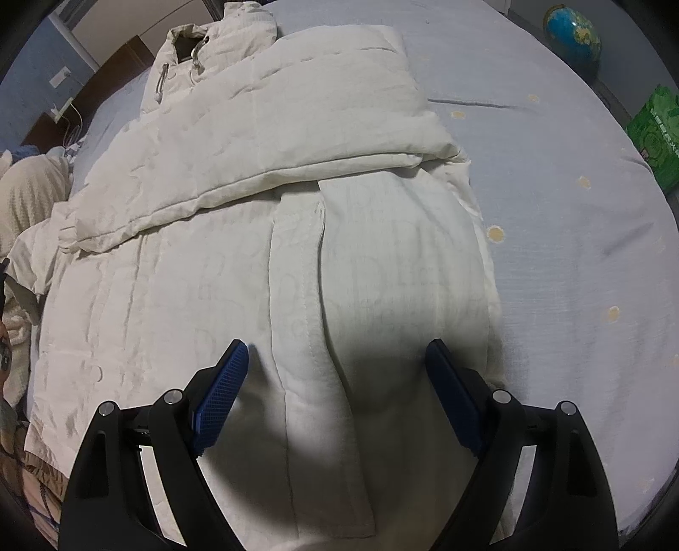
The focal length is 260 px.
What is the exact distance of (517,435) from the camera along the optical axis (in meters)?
0.05

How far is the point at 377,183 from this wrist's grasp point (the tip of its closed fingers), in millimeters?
90

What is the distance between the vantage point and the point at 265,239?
142 millimetres

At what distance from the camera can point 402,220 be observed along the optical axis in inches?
5.10

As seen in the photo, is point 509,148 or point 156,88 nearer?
point 509,148

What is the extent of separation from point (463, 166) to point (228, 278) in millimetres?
167

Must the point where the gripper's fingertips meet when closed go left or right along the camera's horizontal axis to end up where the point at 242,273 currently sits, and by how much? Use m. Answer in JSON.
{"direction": "left", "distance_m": 0.055}

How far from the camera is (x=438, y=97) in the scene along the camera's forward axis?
0.634ft

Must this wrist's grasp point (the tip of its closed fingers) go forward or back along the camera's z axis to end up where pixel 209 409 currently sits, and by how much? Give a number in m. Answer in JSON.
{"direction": "back", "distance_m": 0.057}

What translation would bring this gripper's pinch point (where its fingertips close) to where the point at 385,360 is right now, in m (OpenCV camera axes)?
(0.019, 0.002, -0.015)

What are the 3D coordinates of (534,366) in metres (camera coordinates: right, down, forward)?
(0.119, 0.056, 0.121)

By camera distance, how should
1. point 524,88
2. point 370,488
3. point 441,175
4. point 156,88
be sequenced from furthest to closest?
point 156,88, point 524,88, point 441,175, point 370,488

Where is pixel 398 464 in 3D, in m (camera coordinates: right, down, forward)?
(0.028, 0.093, 0.102)

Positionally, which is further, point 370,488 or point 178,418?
point 370,488

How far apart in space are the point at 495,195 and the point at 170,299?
9.28 inches

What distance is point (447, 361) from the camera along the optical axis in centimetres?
9.3

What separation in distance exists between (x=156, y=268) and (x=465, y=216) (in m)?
0.22

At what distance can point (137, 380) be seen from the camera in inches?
5.17

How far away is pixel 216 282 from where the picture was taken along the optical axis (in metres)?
0.14

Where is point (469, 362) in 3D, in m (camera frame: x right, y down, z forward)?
(0.063, 0.042, 0.113)

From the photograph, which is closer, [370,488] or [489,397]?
[489,397]

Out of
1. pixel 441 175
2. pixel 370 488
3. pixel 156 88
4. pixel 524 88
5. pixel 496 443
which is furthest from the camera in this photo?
pixel 156 88

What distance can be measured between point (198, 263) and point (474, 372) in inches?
6.37

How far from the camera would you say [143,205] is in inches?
7.85

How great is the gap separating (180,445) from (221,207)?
0.507 ft

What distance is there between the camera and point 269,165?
0.15 meters

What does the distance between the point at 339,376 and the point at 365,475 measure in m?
0.06
